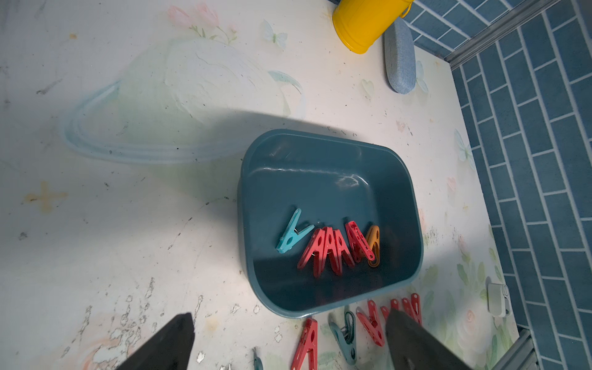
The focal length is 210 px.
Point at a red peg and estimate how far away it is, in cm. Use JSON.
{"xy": [358, 243], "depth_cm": 28.7}
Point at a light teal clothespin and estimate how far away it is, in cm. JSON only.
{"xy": [293, 236], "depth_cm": 24.7}
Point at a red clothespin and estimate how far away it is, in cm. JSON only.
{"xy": [307, 344], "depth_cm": 23.5}
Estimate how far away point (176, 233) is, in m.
0.204
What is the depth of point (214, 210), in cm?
22.4
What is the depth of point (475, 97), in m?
0.605
